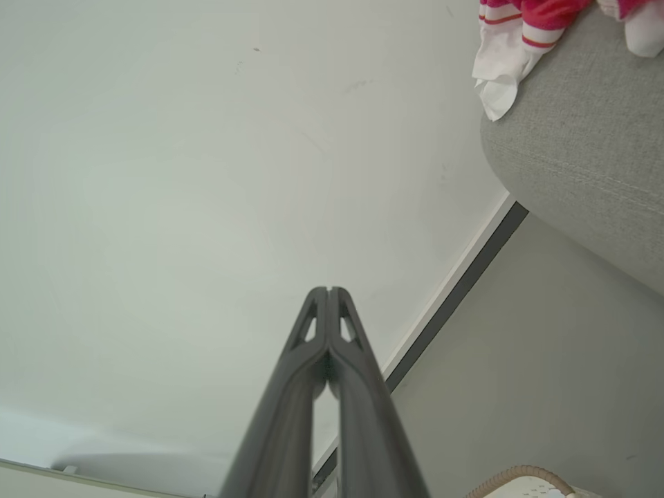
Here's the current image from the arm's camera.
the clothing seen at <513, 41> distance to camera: 29.5 cm
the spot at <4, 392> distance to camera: 78.4 cm
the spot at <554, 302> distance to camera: 57.7 cm
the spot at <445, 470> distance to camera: 64.5 cm
